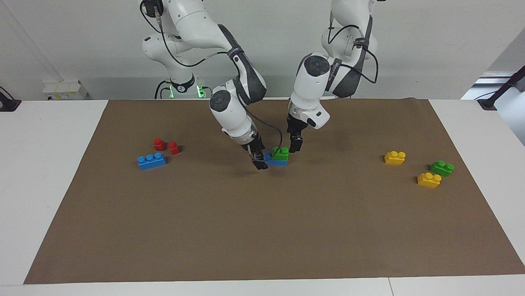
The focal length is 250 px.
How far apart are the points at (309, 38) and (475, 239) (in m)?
1.38
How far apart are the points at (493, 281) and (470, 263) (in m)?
0.07
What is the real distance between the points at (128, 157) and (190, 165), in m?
0.26
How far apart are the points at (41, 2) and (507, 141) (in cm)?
249.6
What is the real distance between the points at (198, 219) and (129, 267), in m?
0.25
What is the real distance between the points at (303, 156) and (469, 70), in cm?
180.0
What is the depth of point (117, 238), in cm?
84.5
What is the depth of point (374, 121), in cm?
116.8
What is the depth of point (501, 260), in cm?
83.2
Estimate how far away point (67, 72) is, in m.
1.79
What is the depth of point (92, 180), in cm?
96.5
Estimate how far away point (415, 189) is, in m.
0.97
